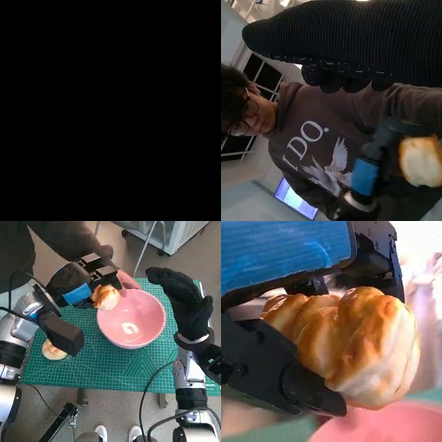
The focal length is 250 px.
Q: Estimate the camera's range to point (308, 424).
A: Estimated at 0.428 metres.
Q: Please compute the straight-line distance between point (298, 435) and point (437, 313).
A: ~0.834 metres
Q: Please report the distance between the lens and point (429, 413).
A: It's 0.278 metres away.
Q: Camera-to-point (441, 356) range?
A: Looks like 1.081 metres.
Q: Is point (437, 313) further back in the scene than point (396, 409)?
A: yes
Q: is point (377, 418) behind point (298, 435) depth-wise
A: no
